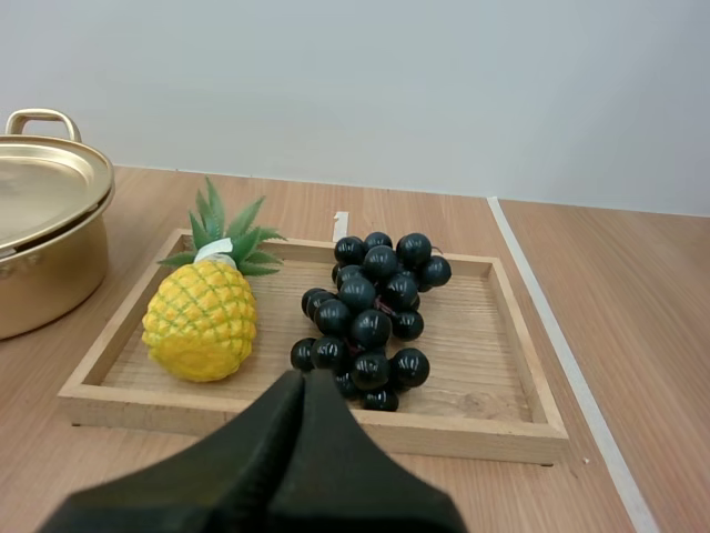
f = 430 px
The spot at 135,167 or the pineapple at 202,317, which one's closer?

the pineapple at 202,317

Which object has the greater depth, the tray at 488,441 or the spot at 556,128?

the spot at 556,128

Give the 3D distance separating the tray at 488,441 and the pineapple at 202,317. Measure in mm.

160 millimetres

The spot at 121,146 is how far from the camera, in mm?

459 millimetres

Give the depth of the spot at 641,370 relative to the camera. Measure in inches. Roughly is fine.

12 inches

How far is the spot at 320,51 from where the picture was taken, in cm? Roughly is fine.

40 centimetres

